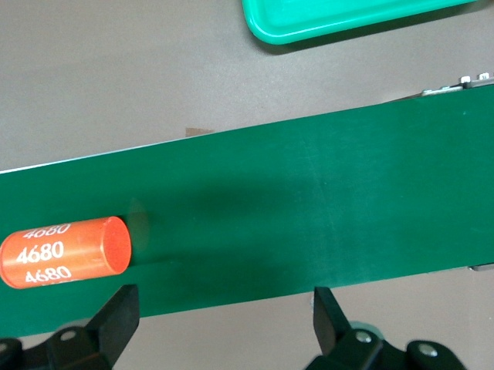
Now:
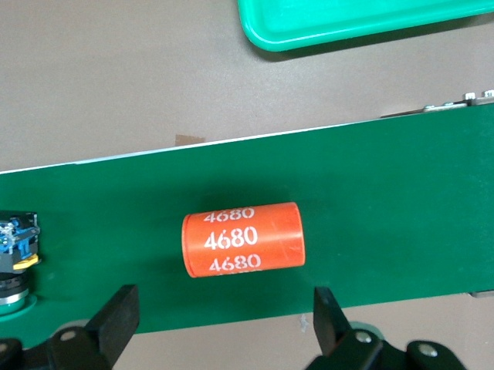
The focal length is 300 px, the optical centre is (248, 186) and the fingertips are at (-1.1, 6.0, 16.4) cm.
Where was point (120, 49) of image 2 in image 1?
[130, 48]
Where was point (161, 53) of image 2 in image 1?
[170, 50]
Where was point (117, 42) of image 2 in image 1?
[128, 41]
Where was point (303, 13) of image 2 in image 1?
[304, 7]
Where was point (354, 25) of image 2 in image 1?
[353, 17]
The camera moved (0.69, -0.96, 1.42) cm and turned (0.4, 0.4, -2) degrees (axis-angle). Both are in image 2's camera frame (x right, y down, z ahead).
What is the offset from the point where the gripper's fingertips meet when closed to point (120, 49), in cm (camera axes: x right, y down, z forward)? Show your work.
Same point in image 1: (130, 48)
Lens distortion: small
With the camera's turn undone = (130, 48) rotated by (-0.4, -0.4, 2) degrees = (133, 46)
Shift in x = 133 - 120 = 13 px
Pixels from centre = 133 - 248 = -115 px
Depth = (focal length * move right - pixels from centre * move ahead) / shift = (300 * 0.69 - (-115) * 1.42) / 13 = (207 - (-163.3)) / 13 = 370.3 / 13 = 28.5 cm
Right of the camera ~ -12.4 cm
Down from the camera ~ -13.2 cm
From the fingertips = (right, down, depth) - fingertips = (-12.4, -13.2, 28.5) - (-1.1, 6.0, 16.4) = (-11.3, -19.2, 12.1) cm
If I closed now, would that point be between the fingertips? no
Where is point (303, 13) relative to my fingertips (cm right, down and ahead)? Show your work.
Same point in image 1: (304, 7)
Lens distortion: small
With the camera's turn undone = (304, 7) rotated by (-0.4, -0.4, 2) degrees = (308, 12)
Shift in x = 308 - 303 = 5 px, too small to triangulate
Depth ~ 27.1 cm
Right of the camera ~ 5.0 cm
Down from the camera ~ -15.8 cm
From the fingertips = (right, down, depth) - fingertips = (5.0, -15.8, 27.1) - (-1.1, 6.0, 16.4) = (6.1, -21.8, 10.7) cm
If I closed now, would that point be between the fingertips? no
